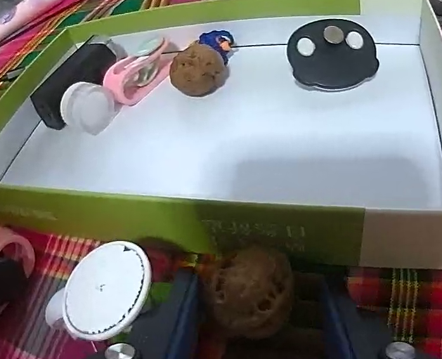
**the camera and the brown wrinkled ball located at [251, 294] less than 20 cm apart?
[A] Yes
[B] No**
[A] Yes

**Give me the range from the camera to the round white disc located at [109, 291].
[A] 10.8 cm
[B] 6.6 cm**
[A] 10.8 cm

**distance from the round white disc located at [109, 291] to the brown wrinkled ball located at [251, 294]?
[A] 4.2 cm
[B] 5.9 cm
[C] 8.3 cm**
[A] 4.2 cm

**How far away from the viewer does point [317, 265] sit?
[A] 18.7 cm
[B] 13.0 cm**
[B] 13.0 cm

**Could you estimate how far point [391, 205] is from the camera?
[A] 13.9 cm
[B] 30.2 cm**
[A] 13.9 cm

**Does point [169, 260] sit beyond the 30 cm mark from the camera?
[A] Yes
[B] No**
[B] No

